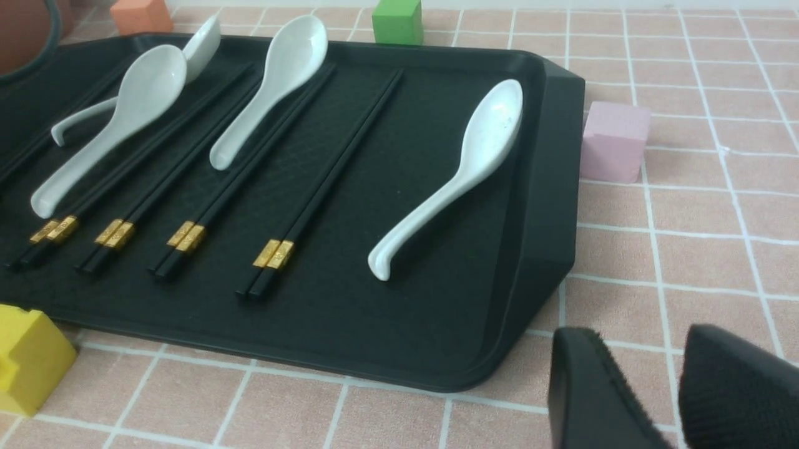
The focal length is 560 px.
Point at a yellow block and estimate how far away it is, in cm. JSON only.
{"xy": [27, 359], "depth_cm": 27.0}
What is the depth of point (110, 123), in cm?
42.7
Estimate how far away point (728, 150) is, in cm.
37.3
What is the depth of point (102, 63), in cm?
51.8
